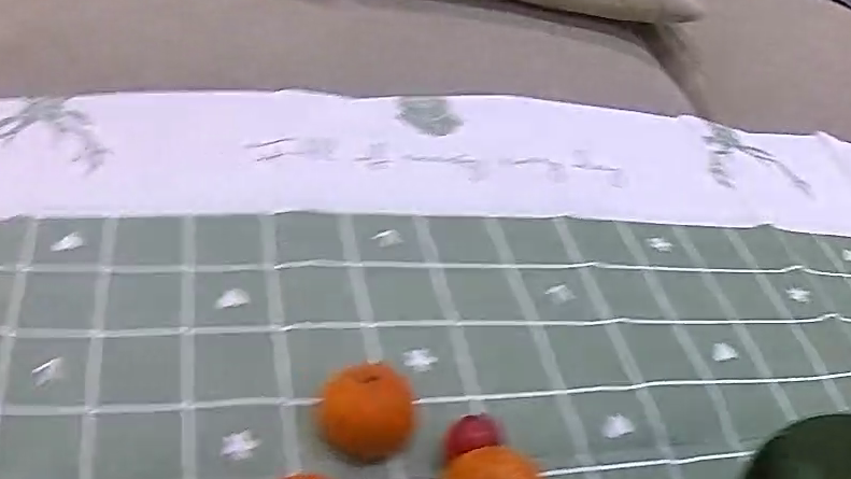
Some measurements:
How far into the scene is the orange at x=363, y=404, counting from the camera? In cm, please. about 35.6 cm
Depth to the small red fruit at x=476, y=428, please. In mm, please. about 361 mm
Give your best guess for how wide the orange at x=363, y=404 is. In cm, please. about 4.3 cm
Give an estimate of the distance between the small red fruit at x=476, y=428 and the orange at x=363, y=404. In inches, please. about 2.1 in
